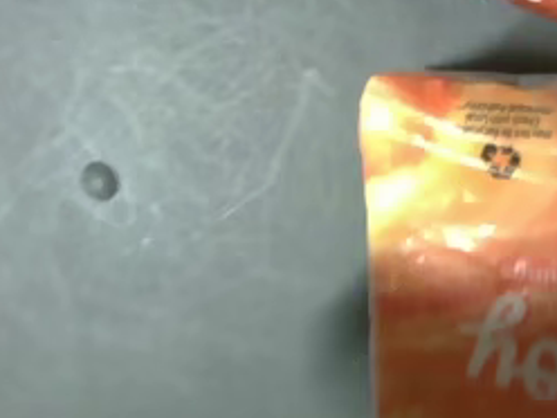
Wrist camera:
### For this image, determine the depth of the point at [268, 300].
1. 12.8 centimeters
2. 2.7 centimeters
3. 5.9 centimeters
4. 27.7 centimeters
1

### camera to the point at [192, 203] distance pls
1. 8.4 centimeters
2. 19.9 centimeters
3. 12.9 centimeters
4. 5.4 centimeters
3

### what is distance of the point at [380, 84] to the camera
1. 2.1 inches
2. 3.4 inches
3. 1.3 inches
2

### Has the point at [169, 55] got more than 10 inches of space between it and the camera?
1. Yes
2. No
2

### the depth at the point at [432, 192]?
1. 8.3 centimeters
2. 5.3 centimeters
1

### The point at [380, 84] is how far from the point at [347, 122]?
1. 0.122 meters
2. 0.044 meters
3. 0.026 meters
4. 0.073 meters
3

